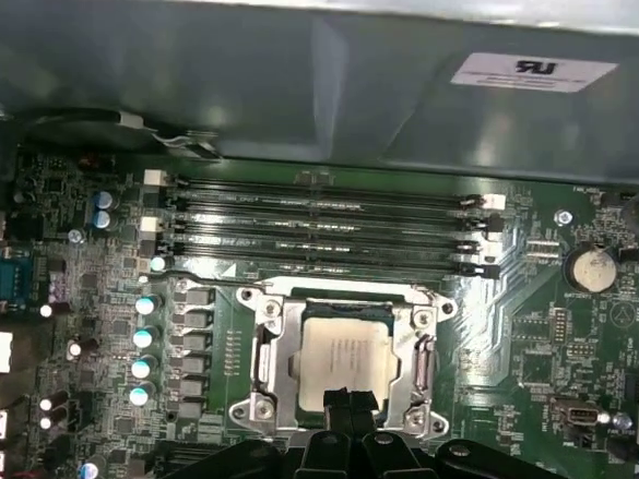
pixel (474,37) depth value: 8.1 cm
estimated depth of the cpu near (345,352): 19.7 cm
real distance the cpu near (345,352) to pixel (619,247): 14.2 cm
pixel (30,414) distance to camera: 20.4 cm
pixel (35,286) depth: 20.6 cm
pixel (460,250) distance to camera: 20.2 cm
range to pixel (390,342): 19.9 cm
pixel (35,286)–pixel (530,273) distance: 23.7 cm
